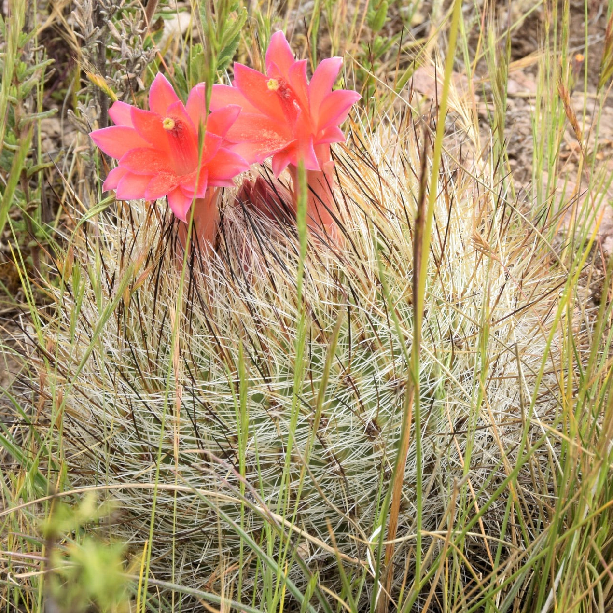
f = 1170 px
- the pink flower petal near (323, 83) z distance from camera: 0.36m
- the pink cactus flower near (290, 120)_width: 0.04m
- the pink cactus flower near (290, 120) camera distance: 0.37m
